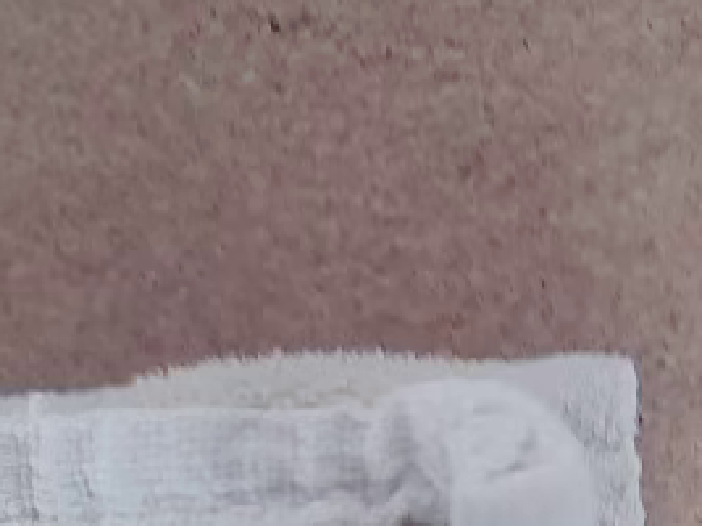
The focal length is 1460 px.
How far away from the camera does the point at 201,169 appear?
0.21 metres

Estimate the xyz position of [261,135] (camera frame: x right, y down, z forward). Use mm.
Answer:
(-13, -18, 206)

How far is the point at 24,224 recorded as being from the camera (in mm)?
209

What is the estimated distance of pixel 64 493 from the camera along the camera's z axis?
147mm

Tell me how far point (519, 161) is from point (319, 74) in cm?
3.1

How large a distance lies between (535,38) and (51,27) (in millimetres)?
73

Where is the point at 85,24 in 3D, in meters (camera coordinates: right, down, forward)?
(-0.041, -0.037, 0.213)

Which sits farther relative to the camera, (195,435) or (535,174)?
(535,174)

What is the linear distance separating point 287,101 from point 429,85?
0.067 feet

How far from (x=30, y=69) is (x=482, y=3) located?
0.07 metres

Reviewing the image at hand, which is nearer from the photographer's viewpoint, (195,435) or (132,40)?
(195,435)

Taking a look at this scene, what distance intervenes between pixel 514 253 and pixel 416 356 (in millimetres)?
19

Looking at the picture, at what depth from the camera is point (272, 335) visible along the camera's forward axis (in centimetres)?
20.1

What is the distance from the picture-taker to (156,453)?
0.15m

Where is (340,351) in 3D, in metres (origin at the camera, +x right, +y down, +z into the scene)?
(-0.001, 0.012, 0.199)

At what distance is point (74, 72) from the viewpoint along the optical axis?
0.21 meters

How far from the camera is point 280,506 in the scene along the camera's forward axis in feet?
0.47

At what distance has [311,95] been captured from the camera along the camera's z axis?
0.21 metres

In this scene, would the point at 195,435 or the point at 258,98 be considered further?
the point at 258,98

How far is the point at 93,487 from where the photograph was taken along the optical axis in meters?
0.15
